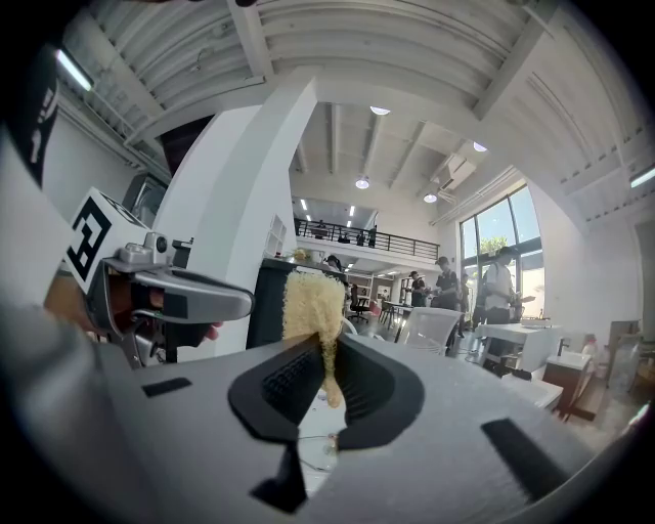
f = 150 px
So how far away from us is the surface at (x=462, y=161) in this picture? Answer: 3.334 metres.
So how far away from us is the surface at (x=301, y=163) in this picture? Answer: 5.696 metres.
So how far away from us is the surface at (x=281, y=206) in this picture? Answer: 2.599 metres.
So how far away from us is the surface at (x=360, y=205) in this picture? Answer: 6.123 metres.
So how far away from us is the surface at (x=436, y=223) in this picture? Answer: 6.065 metres.
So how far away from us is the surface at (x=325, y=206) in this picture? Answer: 6.499 metres.
